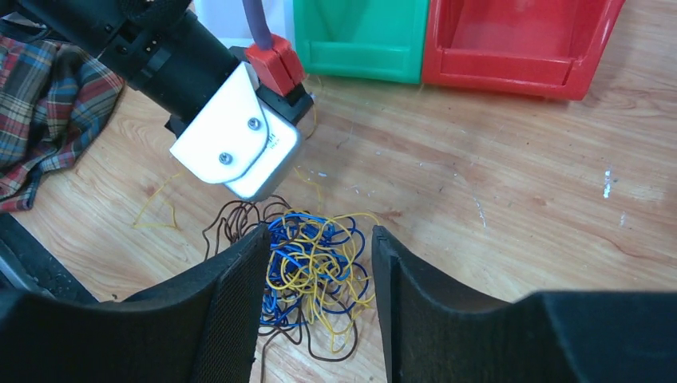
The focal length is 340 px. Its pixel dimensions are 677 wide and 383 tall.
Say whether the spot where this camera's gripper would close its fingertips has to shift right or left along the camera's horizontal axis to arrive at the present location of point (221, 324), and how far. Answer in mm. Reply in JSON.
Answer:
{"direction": "left", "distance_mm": 22}

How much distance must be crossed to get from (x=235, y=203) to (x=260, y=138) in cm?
19.9

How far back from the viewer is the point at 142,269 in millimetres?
336

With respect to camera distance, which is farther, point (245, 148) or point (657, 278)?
point (657, 278)

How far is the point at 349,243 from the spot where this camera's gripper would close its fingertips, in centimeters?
13.8

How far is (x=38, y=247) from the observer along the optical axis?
1.296 ft

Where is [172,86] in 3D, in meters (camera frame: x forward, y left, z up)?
(0.193, 0.092, 0.058)

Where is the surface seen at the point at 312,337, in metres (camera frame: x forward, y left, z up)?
(0.265, 0.018, -0.114)

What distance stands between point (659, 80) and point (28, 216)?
655 mm

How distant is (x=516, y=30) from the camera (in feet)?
1.028

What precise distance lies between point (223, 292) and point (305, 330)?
0.201 m

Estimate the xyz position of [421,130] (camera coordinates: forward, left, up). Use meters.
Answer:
(0.305, -0.077, 0.052)

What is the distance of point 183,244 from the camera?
1.093 feet

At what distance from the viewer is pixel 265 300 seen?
0.900 feet

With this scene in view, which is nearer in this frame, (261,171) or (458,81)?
(261,171)

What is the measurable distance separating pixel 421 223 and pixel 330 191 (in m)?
0.084

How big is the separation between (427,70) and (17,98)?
1.483 feet

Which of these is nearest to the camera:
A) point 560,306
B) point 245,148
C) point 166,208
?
point 560,306

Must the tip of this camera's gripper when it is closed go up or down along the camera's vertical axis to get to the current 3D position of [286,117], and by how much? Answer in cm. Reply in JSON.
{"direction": "up", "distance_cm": 5.1}

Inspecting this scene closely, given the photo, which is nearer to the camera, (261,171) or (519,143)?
(261,171)

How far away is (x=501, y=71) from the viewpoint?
0.859 feet

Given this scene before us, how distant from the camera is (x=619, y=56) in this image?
0.278 meters

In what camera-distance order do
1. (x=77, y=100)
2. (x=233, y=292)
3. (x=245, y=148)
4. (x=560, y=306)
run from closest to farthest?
(x=560, y=306) < (x=233, y=292) < (x=245, y=148) < (x=77, y=100)

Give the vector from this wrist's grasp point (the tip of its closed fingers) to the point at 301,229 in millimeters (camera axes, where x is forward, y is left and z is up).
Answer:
(126, 21, -12)

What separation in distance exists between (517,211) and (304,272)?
167 millimetres

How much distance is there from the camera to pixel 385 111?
324 mm

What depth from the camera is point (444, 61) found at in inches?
10.82
